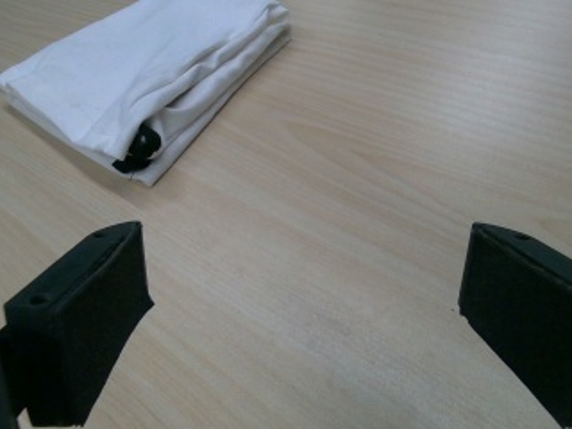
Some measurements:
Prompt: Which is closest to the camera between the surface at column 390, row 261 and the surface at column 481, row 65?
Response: surface at column 390, row 261

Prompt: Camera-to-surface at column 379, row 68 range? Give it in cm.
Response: 27.3

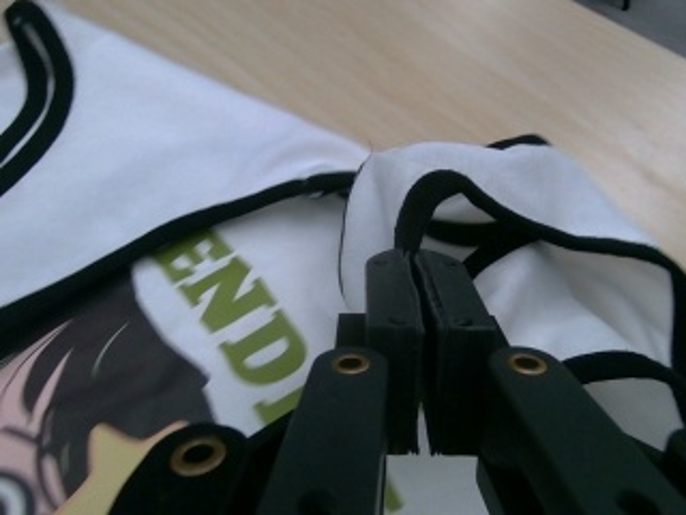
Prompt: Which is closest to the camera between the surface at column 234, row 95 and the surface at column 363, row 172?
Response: surface at column 363, row 172

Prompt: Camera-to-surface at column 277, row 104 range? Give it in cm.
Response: 23.1

